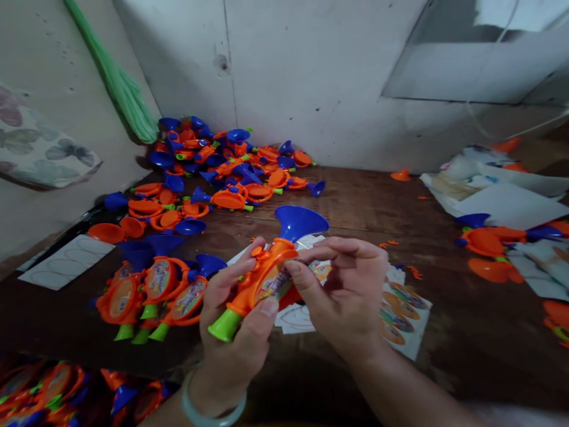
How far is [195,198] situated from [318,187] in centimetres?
36.3

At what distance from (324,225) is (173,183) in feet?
1.690

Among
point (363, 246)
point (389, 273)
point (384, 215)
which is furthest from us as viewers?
point (384, 215)

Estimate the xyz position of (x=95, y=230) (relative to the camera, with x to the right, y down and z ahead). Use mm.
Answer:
(-454, 55, 409)

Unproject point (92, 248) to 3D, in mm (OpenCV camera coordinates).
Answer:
(-435, 106, 384)

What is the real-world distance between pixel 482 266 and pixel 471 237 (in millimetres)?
101

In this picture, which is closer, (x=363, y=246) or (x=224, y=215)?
(x=363, y=246)

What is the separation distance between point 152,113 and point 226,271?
0.734 metres

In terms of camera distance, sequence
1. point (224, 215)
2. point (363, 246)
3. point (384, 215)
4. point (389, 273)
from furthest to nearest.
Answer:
1. point (384, 215)
2. point (224, 215)
3. point (389, 273)
4. point (363, 246)

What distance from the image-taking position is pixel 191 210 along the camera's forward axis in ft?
1.583

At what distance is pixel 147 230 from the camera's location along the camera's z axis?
429 millimetres

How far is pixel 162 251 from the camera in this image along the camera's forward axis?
33.4 cm

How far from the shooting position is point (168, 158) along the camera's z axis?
57.1 centimetres

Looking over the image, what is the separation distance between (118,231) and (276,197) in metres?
0.442

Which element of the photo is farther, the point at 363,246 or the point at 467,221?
the point at 467,221

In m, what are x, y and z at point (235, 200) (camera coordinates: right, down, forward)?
(-0.134, -0.045, 0.496)

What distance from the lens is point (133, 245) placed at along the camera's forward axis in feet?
1.218

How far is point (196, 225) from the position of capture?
0.447 metres

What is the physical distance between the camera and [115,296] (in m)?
0.276

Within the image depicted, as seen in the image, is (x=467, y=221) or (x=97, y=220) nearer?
(x=97, y=220)

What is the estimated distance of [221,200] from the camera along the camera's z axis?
485 millimetres

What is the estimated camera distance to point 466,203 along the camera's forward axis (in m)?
0.610

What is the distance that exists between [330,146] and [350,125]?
10.0 cm
